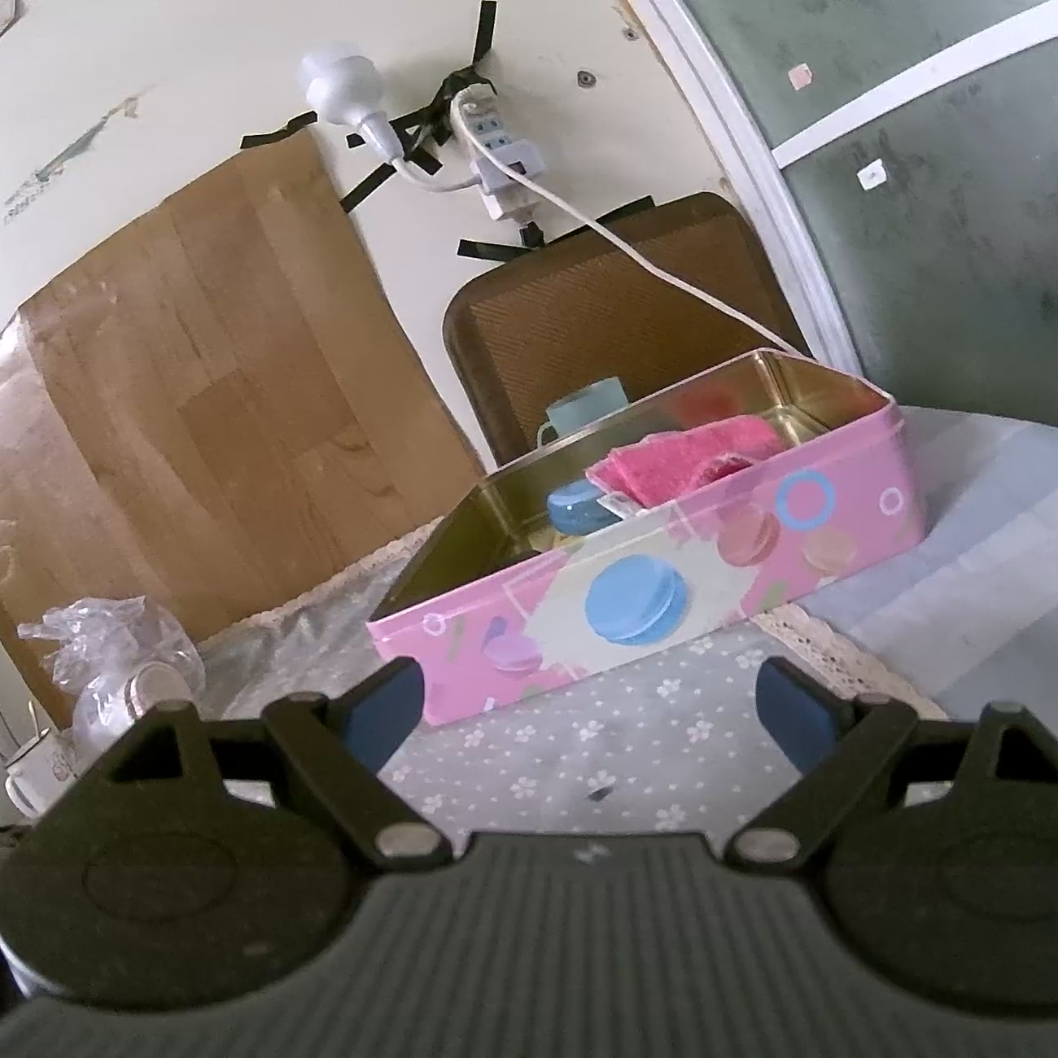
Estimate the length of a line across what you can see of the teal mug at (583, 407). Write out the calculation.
Actual size ≈ 9.5 cm
Edge pixels: (538, 430), (623, 388)
Apparent size = √((623 - 538)² + (430 - 388)²) = 95 px
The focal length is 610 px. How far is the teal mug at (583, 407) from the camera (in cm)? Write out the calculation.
Depth = focal length × actual size / apparent size = 610 × 9.5 / 95 = 61.0 cm
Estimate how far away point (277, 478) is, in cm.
59.5
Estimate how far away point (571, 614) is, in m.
0.285
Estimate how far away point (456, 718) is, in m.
0.313
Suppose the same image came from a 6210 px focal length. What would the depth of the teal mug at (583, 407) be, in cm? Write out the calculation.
Depth = focal length × actual size / apparent size = 6210 × 9.5 / 95 = 621.0 cm
